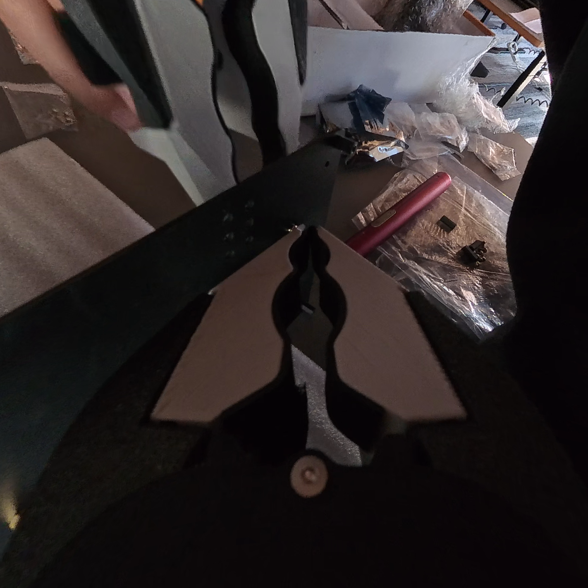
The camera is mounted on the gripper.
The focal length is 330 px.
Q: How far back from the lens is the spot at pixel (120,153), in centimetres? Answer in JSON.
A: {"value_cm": 25.8}
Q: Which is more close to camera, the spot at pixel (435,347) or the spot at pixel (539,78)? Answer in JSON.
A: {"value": "spot at pixel (435,347)"}
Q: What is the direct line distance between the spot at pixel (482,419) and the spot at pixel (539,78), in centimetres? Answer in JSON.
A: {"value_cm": 460.4}
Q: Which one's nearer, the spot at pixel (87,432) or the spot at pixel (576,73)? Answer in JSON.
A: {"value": "spot at pixel (87,432)"}
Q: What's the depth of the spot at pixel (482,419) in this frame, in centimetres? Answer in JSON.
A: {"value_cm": 6.4}
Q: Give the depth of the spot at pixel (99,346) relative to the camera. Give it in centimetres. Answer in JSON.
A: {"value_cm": 9.4}
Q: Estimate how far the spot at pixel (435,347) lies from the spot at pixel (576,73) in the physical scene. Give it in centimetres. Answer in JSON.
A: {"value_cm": 17.0}
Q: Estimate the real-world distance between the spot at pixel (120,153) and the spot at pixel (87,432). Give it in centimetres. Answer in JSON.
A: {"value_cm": 25.4}
